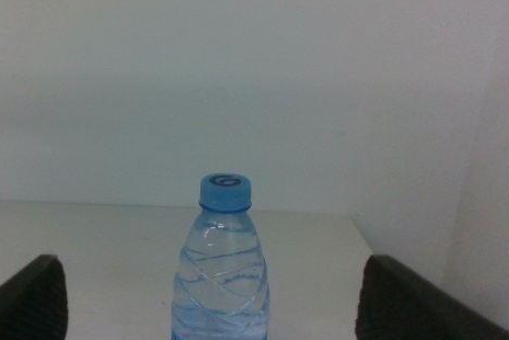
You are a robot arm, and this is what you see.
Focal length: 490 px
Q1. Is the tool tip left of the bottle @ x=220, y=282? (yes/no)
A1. Yes

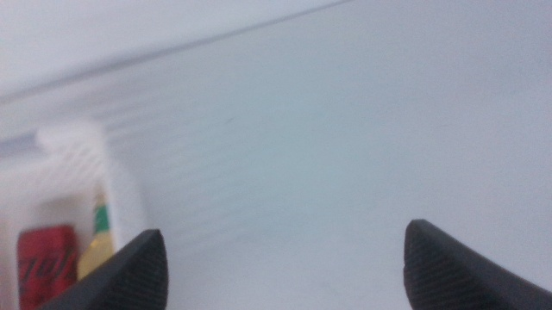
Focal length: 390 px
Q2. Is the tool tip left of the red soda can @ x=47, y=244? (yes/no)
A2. No

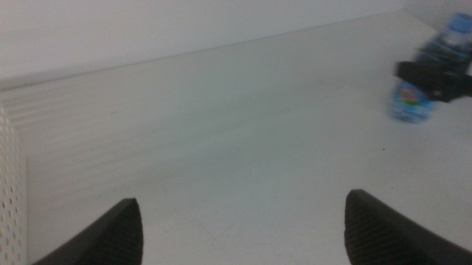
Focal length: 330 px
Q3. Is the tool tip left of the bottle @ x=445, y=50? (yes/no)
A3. Yes

